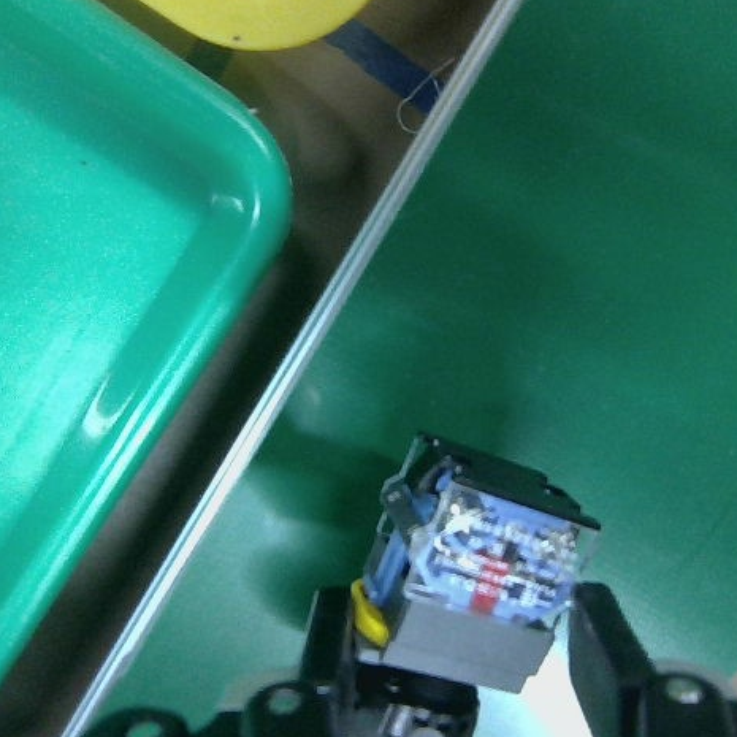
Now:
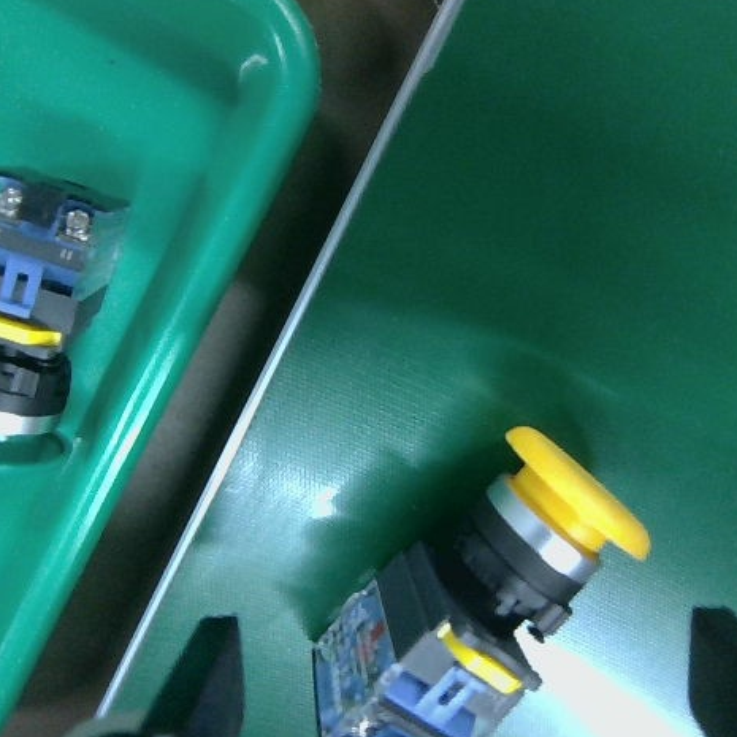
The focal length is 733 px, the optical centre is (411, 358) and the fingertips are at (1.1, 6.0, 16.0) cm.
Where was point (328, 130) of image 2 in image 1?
[299, 242]
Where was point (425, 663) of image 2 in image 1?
out of view
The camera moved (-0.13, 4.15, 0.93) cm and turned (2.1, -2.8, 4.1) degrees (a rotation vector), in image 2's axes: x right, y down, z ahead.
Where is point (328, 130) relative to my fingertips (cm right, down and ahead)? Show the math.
Match in image 1: (299, 242)
Lens distortion: small
Without the rotation = (299, 242) rotated by (-2.1, 2.8, -4.1) degrees = (329, 277)
Disparity in y = 277 - 130 = 147 px
Pixels from centre = 277 - 358 = -81 px
Depth = (focal length · move down - pixels from centre · move ahead) / disparity = (733 · 4.15 - (-81) · 0.93) / 147 = (3041.95 - (-75.33)) / 147 = 3117.28 / 147 = 21.2 cm
Right of the camera = (x - centre x) · depth / focal length = (328 - 411) · 21.2 / 733 = -2.4 cm
Down from the camera = (y - centre y) · depth / focal length = (130 - 358) · 21.2 / 733 = -6.6 cm
From the fingertips = (right, down, depth) - fingertips = (-2.4, -6.6, 21.2) - (1.1, 6.0, 16.0) = (-3.5, -12.6, 5.2) cm
Is that point where the fingertips would close? no
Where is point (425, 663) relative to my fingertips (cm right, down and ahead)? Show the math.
Match in image 1: out of view, so can't triangulate
Estimated depth ≈ 15.1 cm
Right of the camera = (x - centre x) · depth / focal length = (425 - 411) · 15.1 / 733 = 0.3 cm
Down from the camera = (y - centre y) · depth / focal length = (663 - 358) · 15.1 / 733 = 6.3 cm
From the fingertips = (right, down, depth) - fingertips = (0.3, 6.3, 15.1) - (1.1, 6.0, 16.0) = (-0.8, 0.3, -0.9) cm
Is that point where the fingertips would close? yes
